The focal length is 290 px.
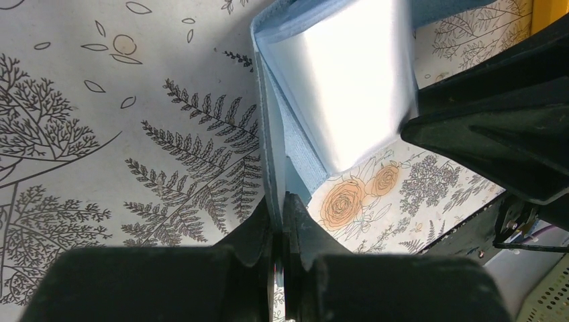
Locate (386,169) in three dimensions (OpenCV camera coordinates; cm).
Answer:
(7.6, 0.4, 21.6)

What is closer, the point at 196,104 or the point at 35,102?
the point at 35,102

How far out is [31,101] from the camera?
100 mm

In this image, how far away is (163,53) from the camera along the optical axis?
4.49 inches

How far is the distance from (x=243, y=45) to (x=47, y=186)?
0.098 m

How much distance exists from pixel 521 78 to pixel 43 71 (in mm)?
209

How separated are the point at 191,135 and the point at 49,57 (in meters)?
0.056

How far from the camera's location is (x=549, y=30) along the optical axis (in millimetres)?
138

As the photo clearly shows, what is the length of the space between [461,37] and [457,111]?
0.305 feet

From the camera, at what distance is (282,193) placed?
0.412 ft

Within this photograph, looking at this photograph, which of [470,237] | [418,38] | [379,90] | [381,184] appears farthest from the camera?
[470,237]

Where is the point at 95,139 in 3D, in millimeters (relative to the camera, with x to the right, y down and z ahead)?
(-76, -10, 114)

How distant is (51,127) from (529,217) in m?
0.510

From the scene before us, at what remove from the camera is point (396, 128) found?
0.560ft

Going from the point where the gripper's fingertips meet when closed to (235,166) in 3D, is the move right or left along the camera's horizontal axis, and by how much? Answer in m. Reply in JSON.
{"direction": "left", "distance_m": 0.024}

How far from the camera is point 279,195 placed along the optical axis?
118 millimetres

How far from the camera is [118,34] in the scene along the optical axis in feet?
0.343

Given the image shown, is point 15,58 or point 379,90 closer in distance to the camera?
point 15,58

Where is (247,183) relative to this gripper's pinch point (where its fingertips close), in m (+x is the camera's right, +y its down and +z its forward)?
(-0.019, -0.008, 0.009)

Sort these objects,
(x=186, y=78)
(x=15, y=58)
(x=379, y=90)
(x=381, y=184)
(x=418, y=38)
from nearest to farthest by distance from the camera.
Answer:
(x=15, y=58), (x=186, y=78), (x=379, y=90), (x=418, y=38), (x=381, y=184)

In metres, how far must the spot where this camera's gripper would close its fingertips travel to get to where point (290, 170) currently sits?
0.024

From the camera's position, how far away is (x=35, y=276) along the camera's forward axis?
0.122 meters

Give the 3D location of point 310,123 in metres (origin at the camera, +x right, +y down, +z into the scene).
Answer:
(0.013, -0.021, 0.152)

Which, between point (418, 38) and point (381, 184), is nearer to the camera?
point (418, 38)

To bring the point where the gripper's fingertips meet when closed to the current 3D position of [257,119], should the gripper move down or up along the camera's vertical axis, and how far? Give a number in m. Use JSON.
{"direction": "up", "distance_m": 0.041}

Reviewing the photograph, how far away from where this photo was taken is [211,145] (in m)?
0.139

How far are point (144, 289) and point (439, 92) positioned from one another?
17.7cm
